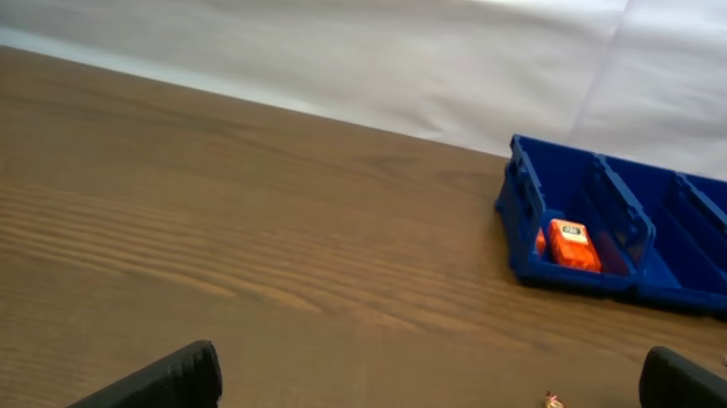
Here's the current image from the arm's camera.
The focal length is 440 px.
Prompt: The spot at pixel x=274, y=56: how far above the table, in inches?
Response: about 2.7 inches

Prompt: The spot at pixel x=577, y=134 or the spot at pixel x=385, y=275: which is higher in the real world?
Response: the spot at pixel x=577, y=134

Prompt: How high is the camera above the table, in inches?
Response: about 9.7 inches

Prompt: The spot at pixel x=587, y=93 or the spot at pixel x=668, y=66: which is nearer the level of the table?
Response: the spot at pixel x=587, y=93

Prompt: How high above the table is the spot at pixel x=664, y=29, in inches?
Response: about 8.3 inches

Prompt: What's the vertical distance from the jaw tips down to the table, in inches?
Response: about 6.5 inches

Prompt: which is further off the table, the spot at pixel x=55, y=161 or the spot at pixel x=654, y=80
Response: the spot at pixel x=654, y=80

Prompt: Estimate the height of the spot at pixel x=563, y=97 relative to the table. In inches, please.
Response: about 4.1 inches

